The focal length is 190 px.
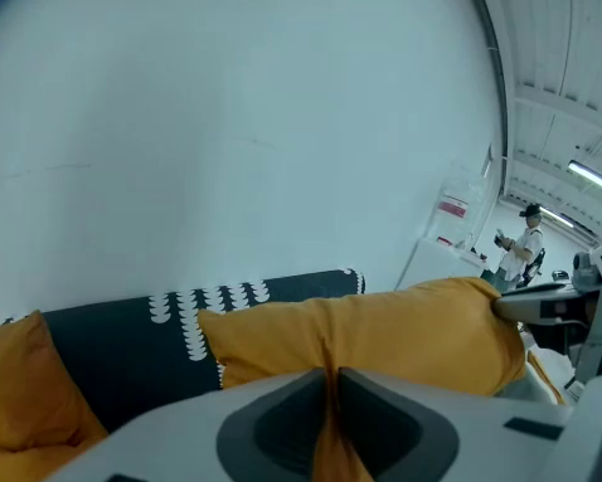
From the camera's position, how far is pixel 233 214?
45.2 cm

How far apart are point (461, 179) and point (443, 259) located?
1.750 ft

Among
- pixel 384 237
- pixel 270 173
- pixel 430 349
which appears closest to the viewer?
pixel 430 349

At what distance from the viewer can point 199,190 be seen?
1.277 ft

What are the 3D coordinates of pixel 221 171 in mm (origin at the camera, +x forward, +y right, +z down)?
(398, -171, -150)

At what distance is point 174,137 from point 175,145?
0.01 meters

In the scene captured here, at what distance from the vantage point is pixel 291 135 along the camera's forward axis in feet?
1.46

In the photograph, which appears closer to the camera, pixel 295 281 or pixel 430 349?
pixel 430 349

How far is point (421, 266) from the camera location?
42.71 inches

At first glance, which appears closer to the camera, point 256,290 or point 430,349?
point 430,349

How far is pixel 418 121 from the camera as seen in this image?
0.67 metres

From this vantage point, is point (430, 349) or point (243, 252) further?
point (243, 252)

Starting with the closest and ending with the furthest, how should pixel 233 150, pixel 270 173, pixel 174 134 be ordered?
1. pixel 174 134
2. pixel 233 150
3. pixel 270 173

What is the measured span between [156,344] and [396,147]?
37.69 inches

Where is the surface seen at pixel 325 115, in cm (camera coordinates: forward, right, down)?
(46.4, 5.5, -33.3)

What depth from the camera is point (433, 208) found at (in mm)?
1053

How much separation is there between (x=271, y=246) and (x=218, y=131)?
309mm

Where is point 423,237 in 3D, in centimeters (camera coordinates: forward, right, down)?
(110.4, 80.4, -4.8)

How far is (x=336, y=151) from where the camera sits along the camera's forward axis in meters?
0.53

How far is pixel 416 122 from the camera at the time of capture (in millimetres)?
661

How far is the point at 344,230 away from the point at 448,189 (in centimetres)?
88.0

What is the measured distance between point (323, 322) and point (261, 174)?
1.329 feet

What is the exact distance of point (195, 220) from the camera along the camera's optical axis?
0.41 meters
